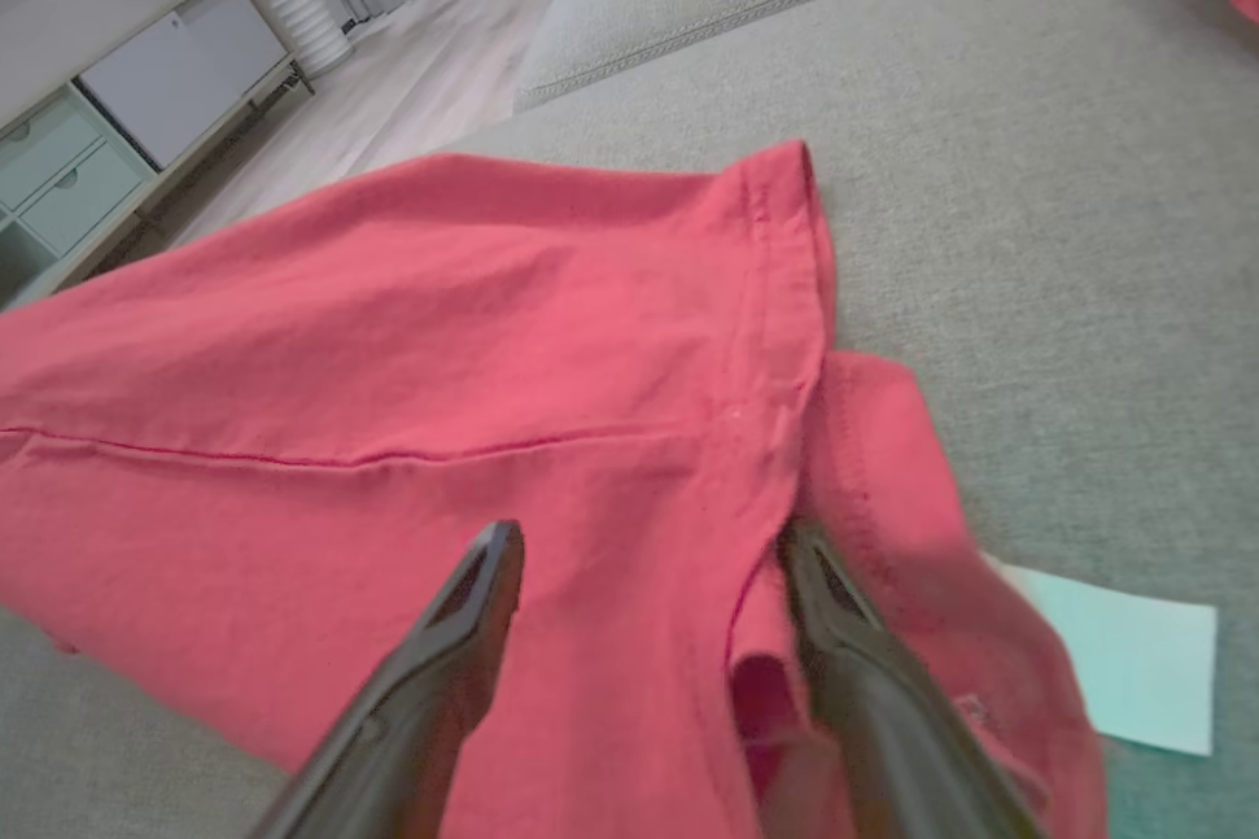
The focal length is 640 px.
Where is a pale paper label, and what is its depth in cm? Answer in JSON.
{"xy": [1131, 658], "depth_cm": 10.6}
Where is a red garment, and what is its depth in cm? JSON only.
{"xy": [393, 359], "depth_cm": 17.5}
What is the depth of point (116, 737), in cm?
19.2
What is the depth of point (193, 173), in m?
2.429
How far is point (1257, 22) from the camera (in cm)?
17.3
